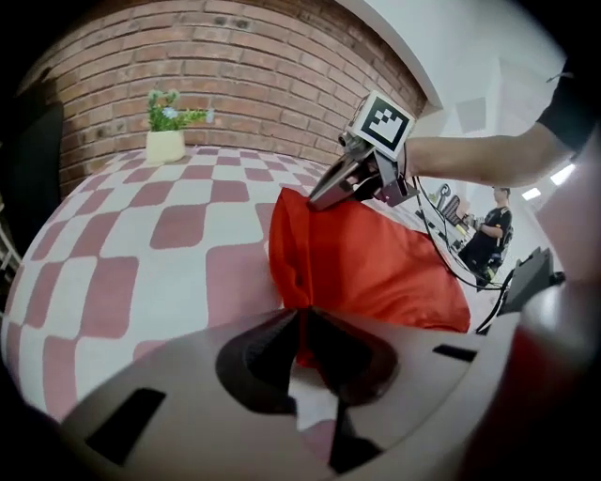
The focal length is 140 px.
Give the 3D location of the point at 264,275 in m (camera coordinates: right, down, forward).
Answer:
(-0.037, 0.036, 0.138)

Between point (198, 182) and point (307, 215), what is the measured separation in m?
0.214

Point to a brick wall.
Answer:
(244,55)

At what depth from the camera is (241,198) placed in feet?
0.730

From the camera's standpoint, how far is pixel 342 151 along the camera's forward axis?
638 mm

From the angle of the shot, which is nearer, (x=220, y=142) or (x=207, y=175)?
(x=207, y=175)

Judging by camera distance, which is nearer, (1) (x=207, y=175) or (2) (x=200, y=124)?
(1) (x=207, y=175)

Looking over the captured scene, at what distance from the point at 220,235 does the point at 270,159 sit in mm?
395

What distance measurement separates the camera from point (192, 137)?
1.161 feet

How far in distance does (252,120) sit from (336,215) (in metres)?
0.493

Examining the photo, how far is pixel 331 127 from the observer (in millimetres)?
524

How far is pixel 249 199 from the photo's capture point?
0.746 feet

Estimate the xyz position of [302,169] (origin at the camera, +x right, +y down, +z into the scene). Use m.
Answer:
(0.007, -0.242, 0.458)

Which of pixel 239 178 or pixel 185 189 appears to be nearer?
pixel 185 189

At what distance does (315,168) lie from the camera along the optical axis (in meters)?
0.521

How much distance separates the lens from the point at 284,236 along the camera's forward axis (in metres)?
0.163

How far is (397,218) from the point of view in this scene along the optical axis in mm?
426

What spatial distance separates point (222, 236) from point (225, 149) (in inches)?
16.69
